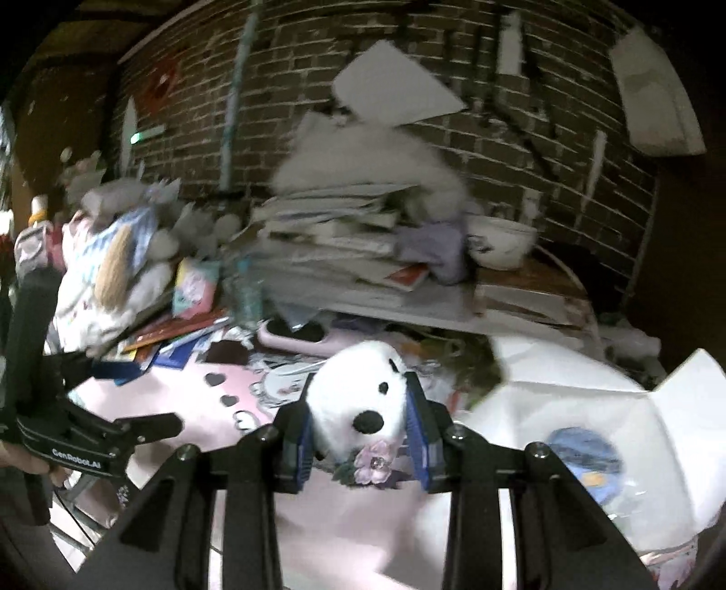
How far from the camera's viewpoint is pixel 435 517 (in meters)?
0.190

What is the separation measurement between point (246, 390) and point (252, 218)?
0.353 metres

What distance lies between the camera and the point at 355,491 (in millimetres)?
212

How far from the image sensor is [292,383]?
0.324 meters

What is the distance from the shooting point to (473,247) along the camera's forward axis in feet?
1.157

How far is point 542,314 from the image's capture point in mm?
299

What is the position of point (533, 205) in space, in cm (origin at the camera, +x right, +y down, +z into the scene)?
(38.4, -23.0, 50.9)

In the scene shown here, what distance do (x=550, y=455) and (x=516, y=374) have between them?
4.58 inches

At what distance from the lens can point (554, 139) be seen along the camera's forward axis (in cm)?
43.2

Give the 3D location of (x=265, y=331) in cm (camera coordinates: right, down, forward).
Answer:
(-13.2, 3.3, 36.2)

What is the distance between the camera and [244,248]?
17.89 inches

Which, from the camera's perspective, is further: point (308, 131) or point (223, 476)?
point (308, 131)

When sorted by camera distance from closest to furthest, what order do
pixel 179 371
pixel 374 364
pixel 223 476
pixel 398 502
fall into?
pixel 223 476, pixel 374 364, pixel 398 502, pixel 179 371

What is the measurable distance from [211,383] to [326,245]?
0.254 meters

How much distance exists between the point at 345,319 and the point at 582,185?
0.622m

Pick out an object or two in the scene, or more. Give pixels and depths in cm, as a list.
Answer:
- white plush dog (359, 390): 10.3 cm
- pink Chiikawa mat (195, 400): 26.9 cm
- white open box (572, 409): 15.9 cm

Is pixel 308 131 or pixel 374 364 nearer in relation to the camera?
pixel 374 364

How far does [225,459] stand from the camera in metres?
0.070
